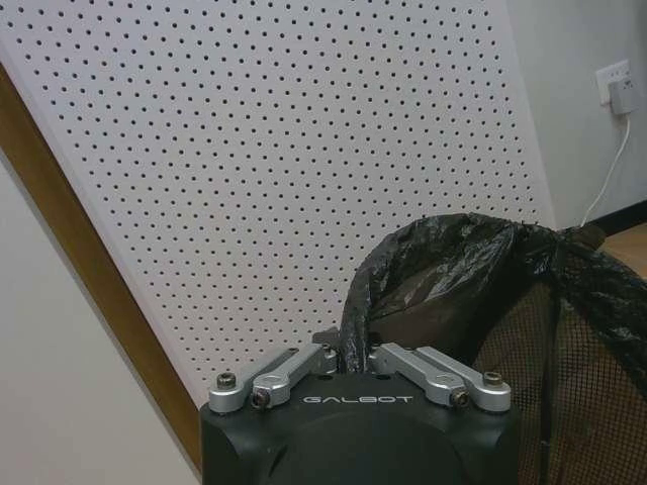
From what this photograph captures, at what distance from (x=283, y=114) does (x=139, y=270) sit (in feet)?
0.847

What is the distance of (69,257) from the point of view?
51.8 centimetres

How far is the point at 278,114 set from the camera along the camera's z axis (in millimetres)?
452

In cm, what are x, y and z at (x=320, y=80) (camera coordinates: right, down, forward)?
(-0.4, -19.0, 44.6)

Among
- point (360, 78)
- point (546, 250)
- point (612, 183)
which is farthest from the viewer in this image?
point (612, 183)

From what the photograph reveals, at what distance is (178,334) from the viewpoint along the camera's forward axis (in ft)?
1.686

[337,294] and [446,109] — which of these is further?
[337,294]

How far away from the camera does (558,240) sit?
26.4cm

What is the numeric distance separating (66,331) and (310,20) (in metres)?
0.505

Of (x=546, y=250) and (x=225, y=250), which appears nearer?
(x=546, y=250)

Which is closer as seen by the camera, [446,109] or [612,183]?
[446,109]

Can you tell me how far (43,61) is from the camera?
1.378 feet

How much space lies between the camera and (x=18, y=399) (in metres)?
0.557

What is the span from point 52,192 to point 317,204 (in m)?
0.354

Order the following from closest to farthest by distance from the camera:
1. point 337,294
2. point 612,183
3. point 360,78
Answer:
point 360,78 < point 337,294 < point 612,183

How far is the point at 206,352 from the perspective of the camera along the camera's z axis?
52.3 cm

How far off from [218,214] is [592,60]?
103.7cm

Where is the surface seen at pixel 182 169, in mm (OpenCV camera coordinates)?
(-165, -93, 460)

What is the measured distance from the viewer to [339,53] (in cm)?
44.0

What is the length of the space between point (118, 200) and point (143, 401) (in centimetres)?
29.9

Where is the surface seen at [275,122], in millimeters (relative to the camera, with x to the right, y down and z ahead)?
(-56, -145, 454)

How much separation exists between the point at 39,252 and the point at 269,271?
29.7 cm

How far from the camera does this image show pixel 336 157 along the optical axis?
1.541 ft
